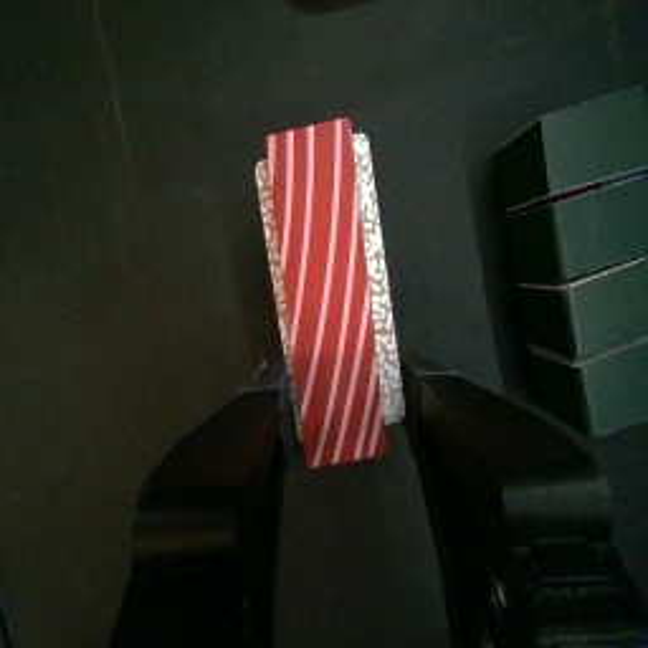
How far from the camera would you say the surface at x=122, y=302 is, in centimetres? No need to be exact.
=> 18 centimetres
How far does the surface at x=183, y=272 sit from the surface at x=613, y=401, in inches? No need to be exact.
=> 7 inches
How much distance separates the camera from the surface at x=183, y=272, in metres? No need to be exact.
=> 0.18 metres
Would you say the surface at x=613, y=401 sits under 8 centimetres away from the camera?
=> Nope
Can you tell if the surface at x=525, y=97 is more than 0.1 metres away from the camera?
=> Yep
